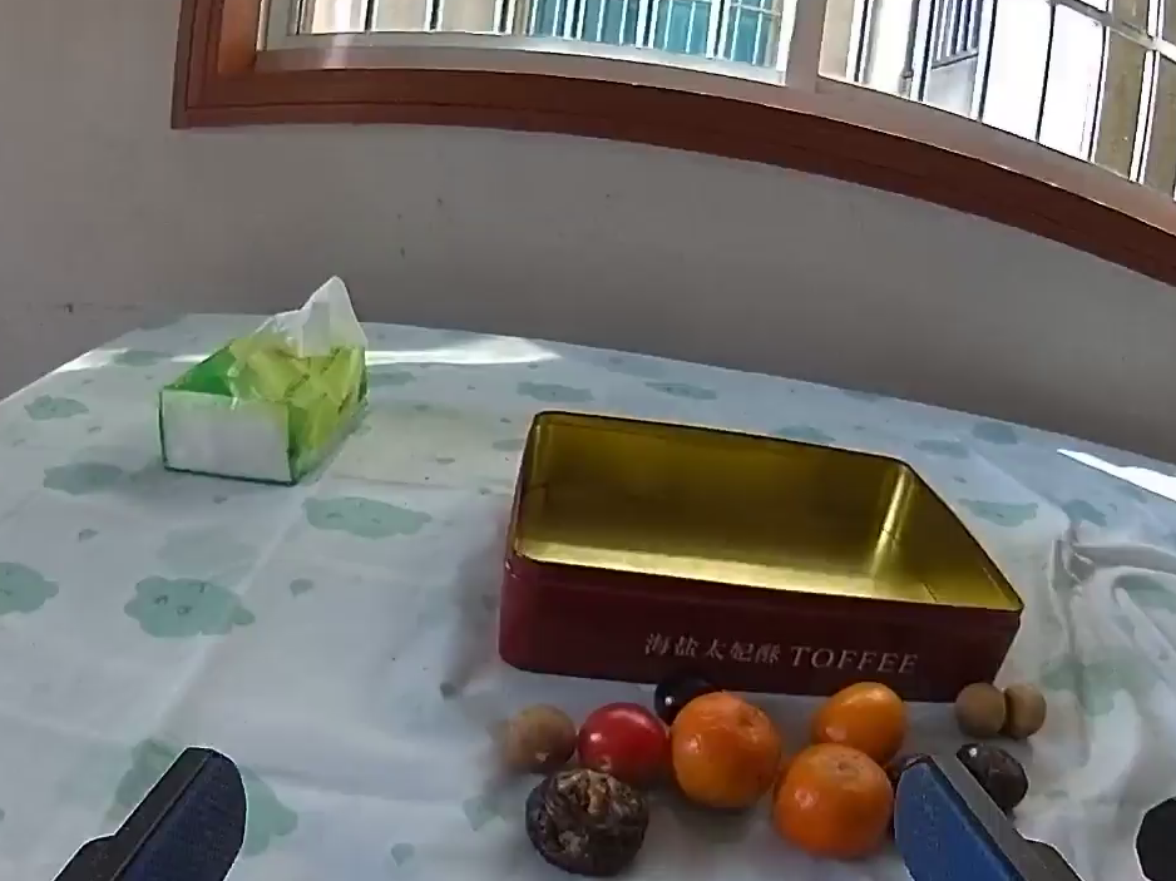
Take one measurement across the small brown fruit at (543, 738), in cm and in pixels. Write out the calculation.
Actual size ≈ 2.6 cm
Edges: (499, 738), (576, 738)
Size in the image = 576 - 499 = 77 px
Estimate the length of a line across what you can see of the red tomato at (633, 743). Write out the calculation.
Actual size ≈ 3.2 cm
Edges: (583, 723), (669, 758)
Size in the image = √((669 - 583)² + (758 - 723)²) = 93 px
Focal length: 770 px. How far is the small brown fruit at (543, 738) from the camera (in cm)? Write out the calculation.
Depth = focal length · actual size / size in the image = 770 · 2.6 / 77 = 26.0 cm
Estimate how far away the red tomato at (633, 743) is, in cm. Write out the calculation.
Depth = focal length · actual size / size in the image = 770 · 3.2 / 93 = 26.5 cm
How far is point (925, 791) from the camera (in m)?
0.101
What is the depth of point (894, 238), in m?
0.781
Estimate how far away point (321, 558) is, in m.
0.369
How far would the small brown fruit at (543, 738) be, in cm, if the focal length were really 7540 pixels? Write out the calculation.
Depth = focal length · actual size / size in the image = 7540 · 2.6 / 77 = 254.6 cm
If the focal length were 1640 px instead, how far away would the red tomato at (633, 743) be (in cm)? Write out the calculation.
Depth = focal length · actual size / size in the image = 1640 · 3.2 / 93 = 56.4 cm
